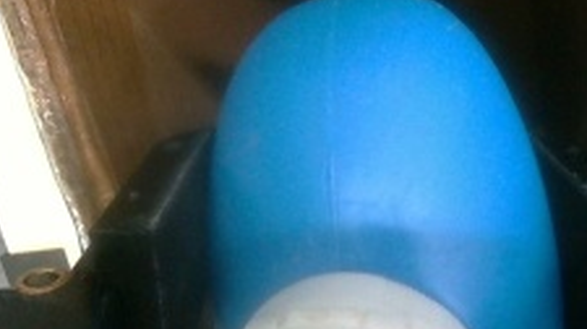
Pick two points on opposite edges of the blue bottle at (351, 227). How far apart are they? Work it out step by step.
Real size ≈ 5.1 cm
Opposite edges: (212, 227), (549, 227)
Size in the image = 549 - 212 = 337 px
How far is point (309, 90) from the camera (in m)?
0.085
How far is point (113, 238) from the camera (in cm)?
7.0
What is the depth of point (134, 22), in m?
0.109
